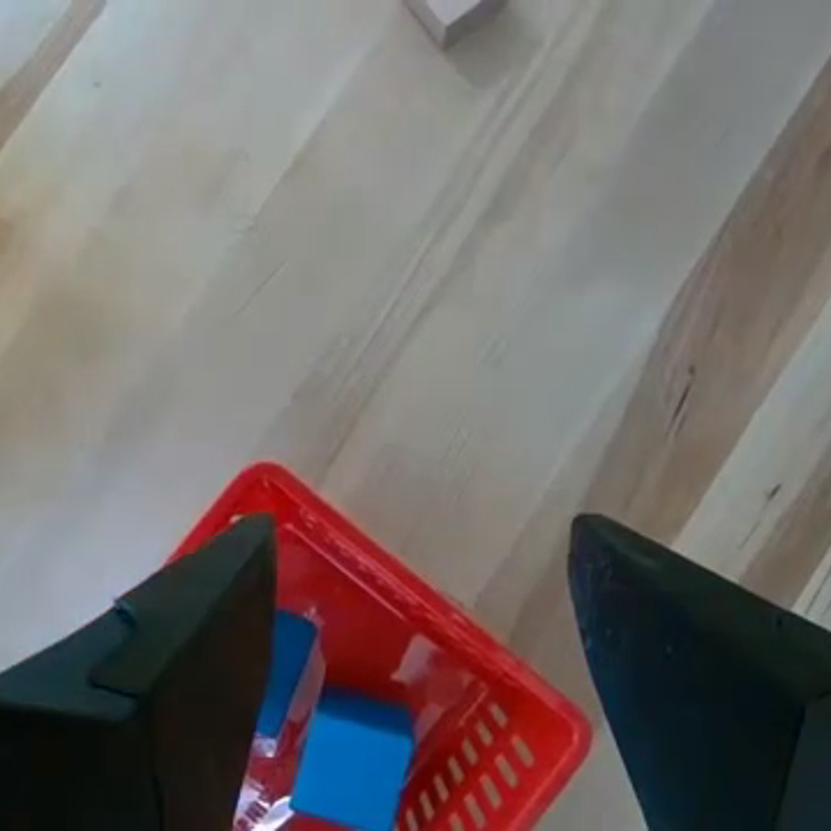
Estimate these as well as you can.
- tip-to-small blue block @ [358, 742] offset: left: 0.5 inches, down: 4.1 inches, forward: 2.9 inches
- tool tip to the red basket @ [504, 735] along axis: 3.1 inches
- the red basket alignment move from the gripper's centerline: right: 1.2 inches, down: 4.2 inches
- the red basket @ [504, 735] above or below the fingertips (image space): below
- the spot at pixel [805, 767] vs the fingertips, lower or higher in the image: lower
